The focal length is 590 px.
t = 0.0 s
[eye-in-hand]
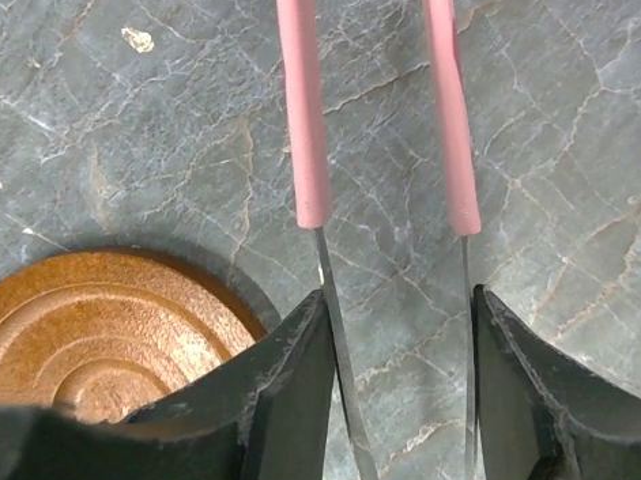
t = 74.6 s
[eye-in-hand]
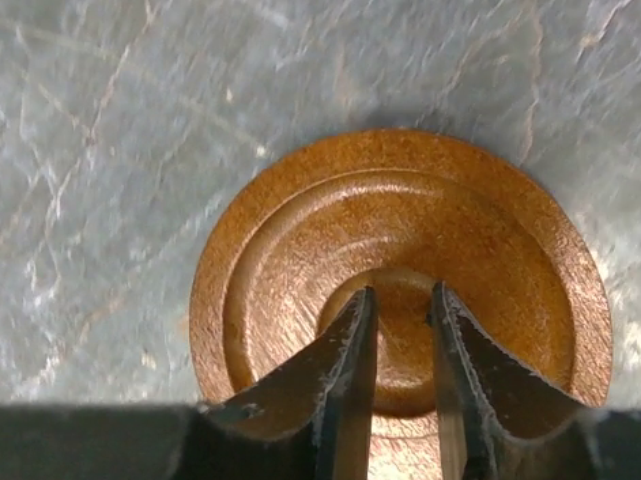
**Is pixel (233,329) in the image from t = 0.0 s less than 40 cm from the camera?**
Yes

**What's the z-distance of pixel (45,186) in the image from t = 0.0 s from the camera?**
20.2 cm.

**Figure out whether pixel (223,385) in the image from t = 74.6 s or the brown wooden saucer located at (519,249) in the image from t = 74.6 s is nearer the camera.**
It looks like the brown wooden saucer located at (519,249) in the image from t = 74.6 s is nearer.

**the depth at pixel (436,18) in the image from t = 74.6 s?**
The camera is 14.3 cm from pixel (436,18) in the image from t = 74.6 s.

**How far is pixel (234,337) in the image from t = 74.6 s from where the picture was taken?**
16.6 cm from the camera.

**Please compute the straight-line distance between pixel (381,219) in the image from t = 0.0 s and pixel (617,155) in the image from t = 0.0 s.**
I'd say 7.7 cm.

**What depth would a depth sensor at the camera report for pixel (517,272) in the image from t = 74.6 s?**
14.2 cm from the camera.

